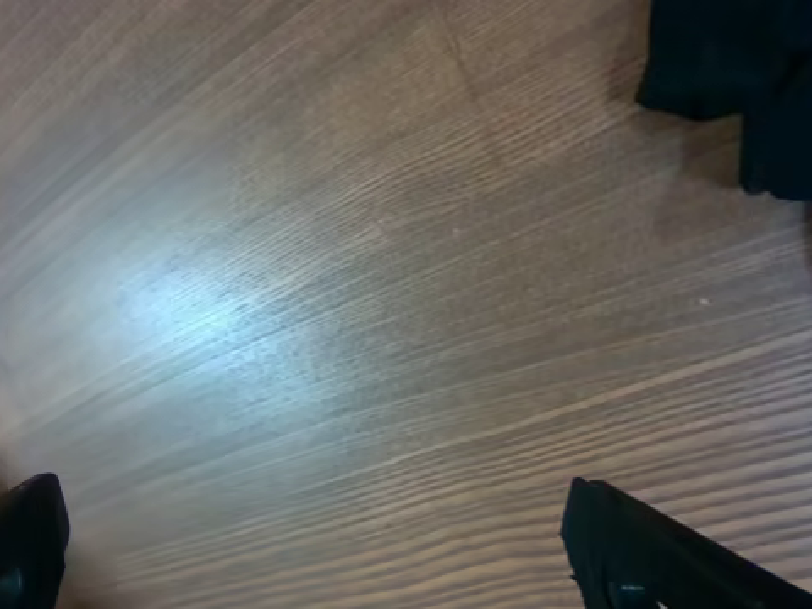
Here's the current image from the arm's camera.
Distance from the jaw tips to the black cloth garment located at (765, 76) along the approach axis in metres? Tell me briefly.
Answer: About 0.146 metres, forward only.
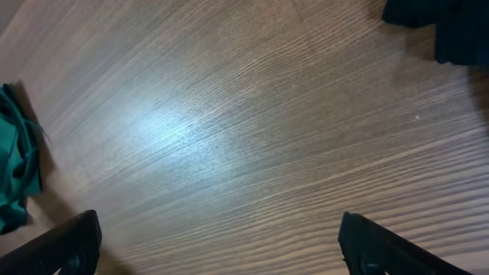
Distance from the jaw tips to the black garment located at (440, 15) along the approach axis in metres? Tell me briefly.
Answer: About 0.152 metres, forward only.
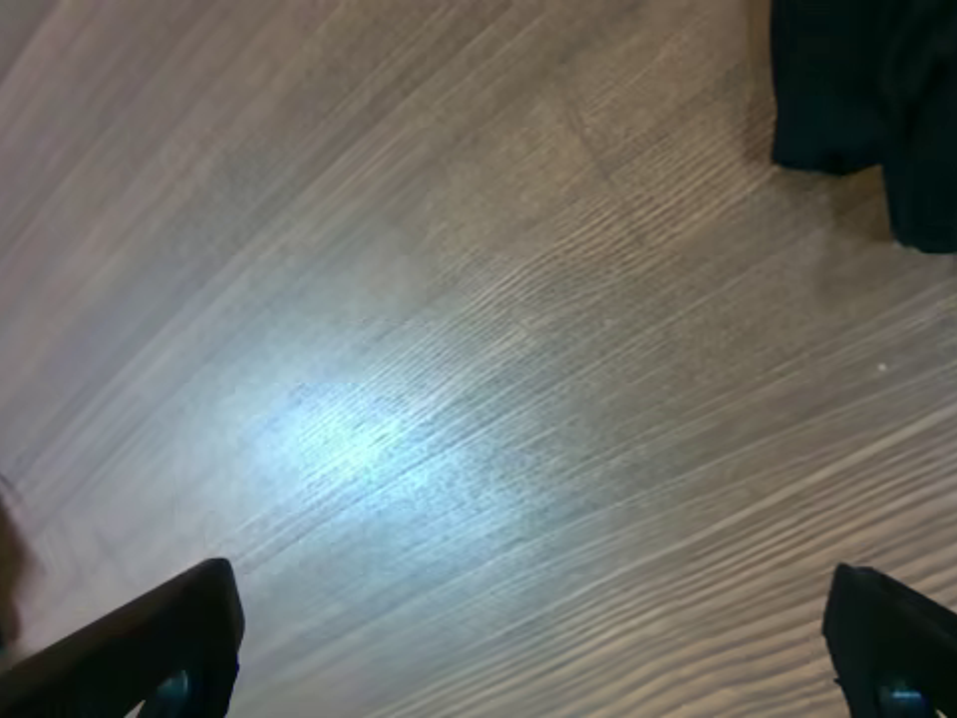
Distance from the jaw tips to the black garment located at (954, 100) along the approach axis in metres? Tell me briefly.
Answer: About 0.141 metres, forward only.
